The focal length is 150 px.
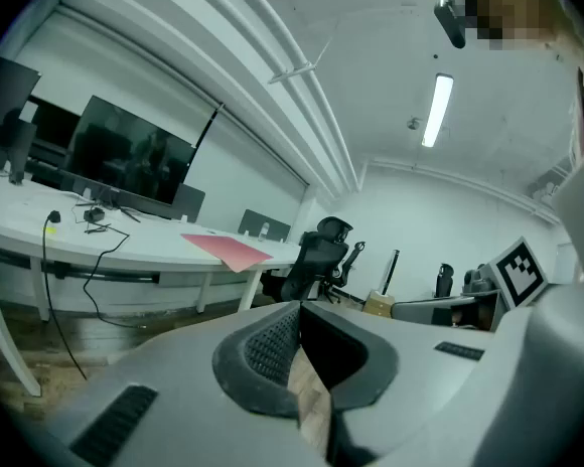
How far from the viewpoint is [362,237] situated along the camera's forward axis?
2.590 m

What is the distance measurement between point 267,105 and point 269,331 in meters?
1.451

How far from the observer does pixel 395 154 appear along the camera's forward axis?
2.166 m

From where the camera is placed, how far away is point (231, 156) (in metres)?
1.132

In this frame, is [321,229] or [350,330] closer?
[350,330]

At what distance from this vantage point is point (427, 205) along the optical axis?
2081 mm

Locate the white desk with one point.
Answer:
(36, 237)

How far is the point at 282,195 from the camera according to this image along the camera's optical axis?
1.867 meters

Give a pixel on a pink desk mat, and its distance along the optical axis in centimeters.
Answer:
[229, 250], 70.1 centimeters

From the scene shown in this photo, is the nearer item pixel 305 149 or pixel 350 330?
pixel 350 330

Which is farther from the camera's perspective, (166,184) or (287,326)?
(166,184)

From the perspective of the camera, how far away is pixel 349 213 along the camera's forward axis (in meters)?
2.755

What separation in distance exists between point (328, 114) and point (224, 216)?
4.051 ft

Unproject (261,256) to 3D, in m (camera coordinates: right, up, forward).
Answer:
(-0.169, -0.126, 0.828)

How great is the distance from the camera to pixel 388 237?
2380mm

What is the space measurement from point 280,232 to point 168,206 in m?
1.102

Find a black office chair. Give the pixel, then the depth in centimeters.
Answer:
(318, 260), 106.9 centimeters

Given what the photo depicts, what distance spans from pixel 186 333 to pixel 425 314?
0.685 feet

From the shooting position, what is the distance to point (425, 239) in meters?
2.042

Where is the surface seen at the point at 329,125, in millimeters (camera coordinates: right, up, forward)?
(324, 942, 1123)
